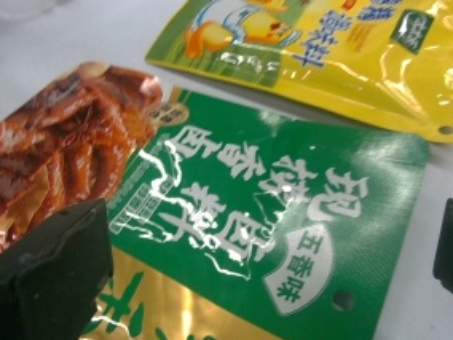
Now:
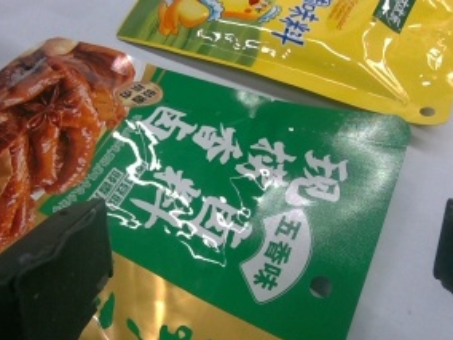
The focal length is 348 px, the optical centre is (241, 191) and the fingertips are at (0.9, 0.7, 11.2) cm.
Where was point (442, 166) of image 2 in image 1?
out of view
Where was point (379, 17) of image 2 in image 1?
[396, 40]
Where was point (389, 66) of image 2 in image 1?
[408, 86]
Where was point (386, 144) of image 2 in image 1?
[406, 161]
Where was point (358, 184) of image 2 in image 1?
[378, 200]
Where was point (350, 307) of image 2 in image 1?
[372, 321]
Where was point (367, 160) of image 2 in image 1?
[387, 177]
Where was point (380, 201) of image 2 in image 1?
[400, 218]
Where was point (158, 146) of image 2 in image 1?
[185, 163]
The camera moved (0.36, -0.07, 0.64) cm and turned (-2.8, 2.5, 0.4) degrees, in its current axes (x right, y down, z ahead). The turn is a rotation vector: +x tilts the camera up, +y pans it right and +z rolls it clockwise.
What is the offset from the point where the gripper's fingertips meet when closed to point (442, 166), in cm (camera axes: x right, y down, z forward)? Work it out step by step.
In image 1: out of view, so can't triangulate
Depth by eye ≈ 16.6 cm
Right of the camera = (x − centre x) × depth / focal length = (442 − 241) × 16.6 / 348 = 9.6 cm
Down from the camera = (y − centre y) × depth / focal length = (166 − 191) × 16.6 / 348 = -1.2 cm
From the fingertips = (right, down, depth) − fingertips = (9.6, -1.2, 16.6) − (0.9, 0.7, 11.2) = (8.7, -1.9, 5.4) cm
Between the fingers? no
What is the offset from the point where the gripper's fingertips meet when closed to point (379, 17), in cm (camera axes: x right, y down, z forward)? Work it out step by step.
In image 1: (396, 40)
Lens distortion: small
Corrected for the turn = (396, 40) rotated by (2.8, -2.5, -0.4) degrees = (380, 21)
Shift in y = 21 − 17 = 4 px, too small to triangulate
Depth by eye ≈ 19.4 cm
Right of the camera = (x − centre x) × depth / focal length = (379 − 241) × 19.4 / 348 = 7.7 cm
Down from the camera = (y − centre y) × depth / focal length = (17 − 191) × 19.4 / 348 = -9.7 cm
From the fingertips = (right, down, depth) − fingertips = (7.7, -9.7, 19.4) − (0.9, 0.7, 11.2) = (6.8, -10.4, 8.2) cm
Between the fingers? no
